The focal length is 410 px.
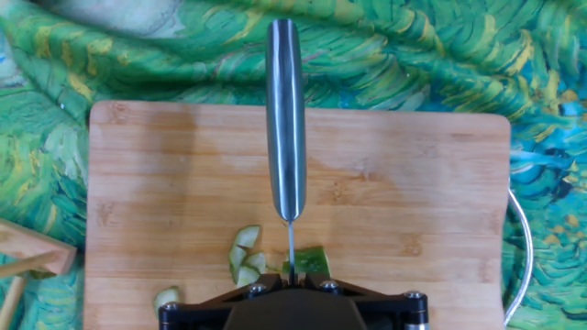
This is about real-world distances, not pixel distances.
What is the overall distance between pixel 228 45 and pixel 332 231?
17.1cm

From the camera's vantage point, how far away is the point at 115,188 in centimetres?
32.7

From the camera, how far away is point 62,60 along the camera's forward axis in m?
0.315

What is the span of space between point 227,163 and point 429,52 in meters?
0.191

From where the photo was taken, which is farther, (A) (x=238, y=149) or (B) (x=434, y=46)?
(B) (x=434, y=46)

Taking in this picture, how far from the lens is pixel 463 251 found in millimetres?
343

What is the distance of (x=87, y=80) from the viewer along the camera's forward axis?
1.077 ft

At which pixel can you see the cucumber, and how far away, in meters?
(312,261), 0.330 meters

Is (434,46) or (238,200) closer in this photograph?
(238,200)

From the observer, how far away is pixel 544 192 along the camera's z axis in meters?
0.364

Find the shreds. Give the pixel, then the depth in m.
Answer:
[241, 252], 0.328 m

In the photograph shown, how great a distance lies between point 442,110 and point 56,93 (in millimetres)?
314

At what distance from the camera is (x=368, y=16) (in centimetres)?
35.8

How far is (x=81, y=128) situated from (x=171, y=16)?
11.8 cm

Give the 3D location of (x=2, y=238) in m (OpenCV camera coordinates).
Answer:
(-0.230, 0.053, 0.322)

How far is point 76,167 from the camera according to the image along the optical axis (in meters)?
0.340

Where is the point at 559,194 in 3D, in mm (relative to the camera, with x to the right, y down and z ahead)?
(229, 21, 365)

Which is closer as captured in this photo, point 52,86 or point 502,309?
point 52,86

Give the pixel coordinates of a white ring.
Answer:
[523,247]

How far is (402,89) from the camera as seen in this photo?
0.353m
